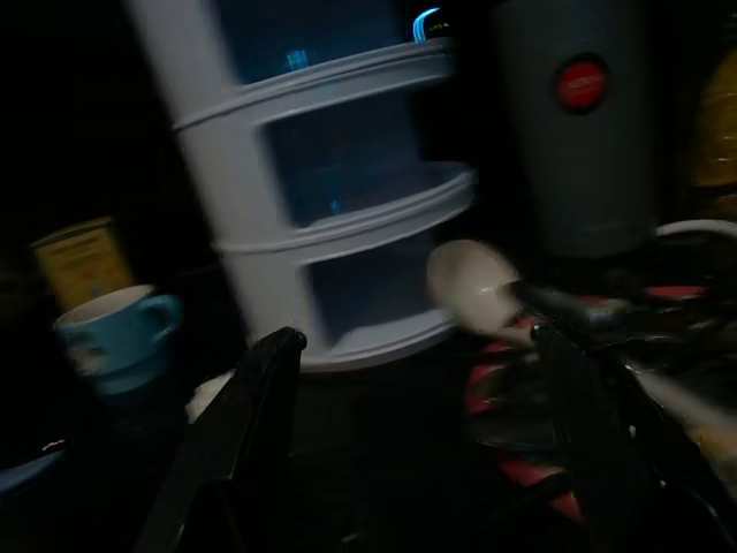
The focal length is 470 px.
As for point (448, 198) and point (621, 422), the farther away is point (448, 198).
As for point (516, 411) and point (328, 81), the farther away is point (328, 81).
As for point (299, 78) and point (182, 521), the farther away is point (299, 78).
The z-distance from the camera to point (644, 401) is 75 millimetres.
Taking depth into account, point (448, 198) and point (299, 78) are 137 millimetres apart.
